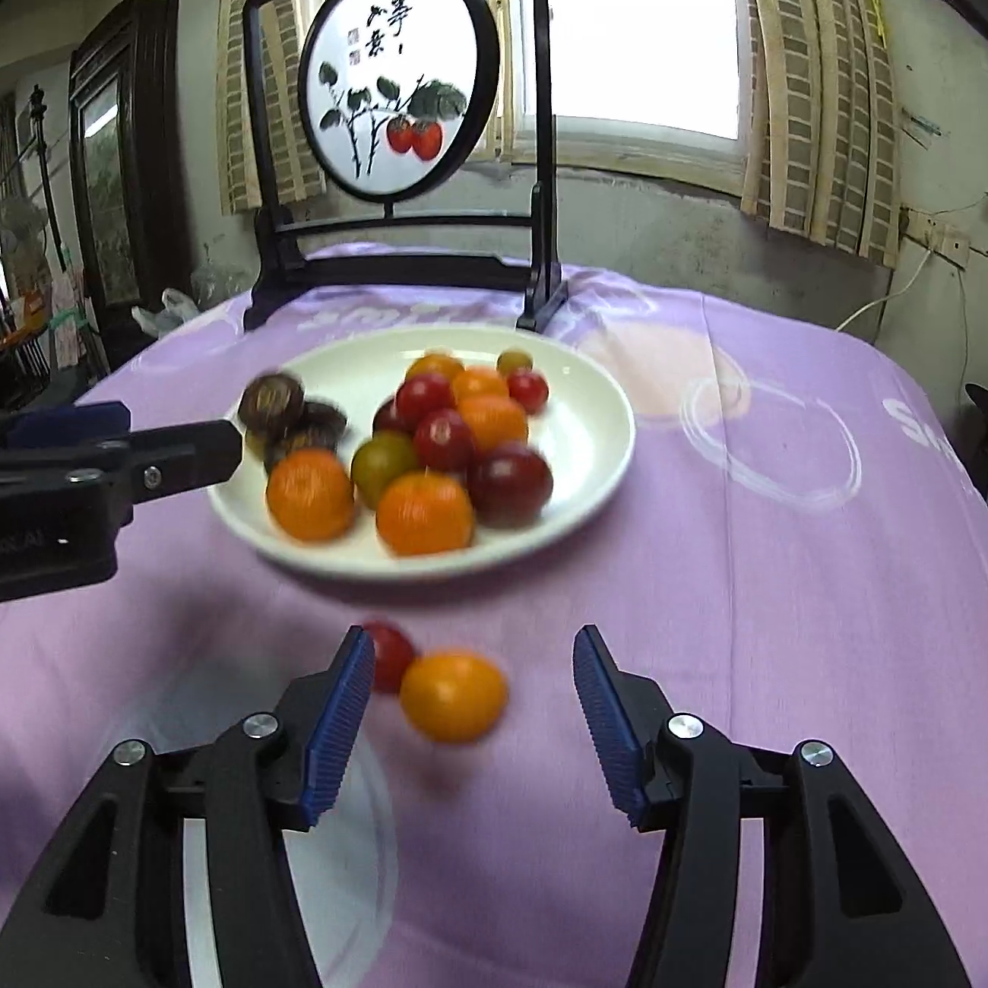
the orange tomato at x=454, y=695 is the destination; in depth from the camera, the smaller red tomato at x=530, y=389 goes closer
As the camera sees it, getting the orange tomato at x=454, y=695 to the shiny round red tomato at x=444, y=444 takes a move of 0.3 inches left, 3.7 inches up and 2.4 inches forward.
Sliding the orange tomato at x=454, y=695 over to the smaller red tomato at x=530, y=389 would move it in the image in this vertical direction: up.
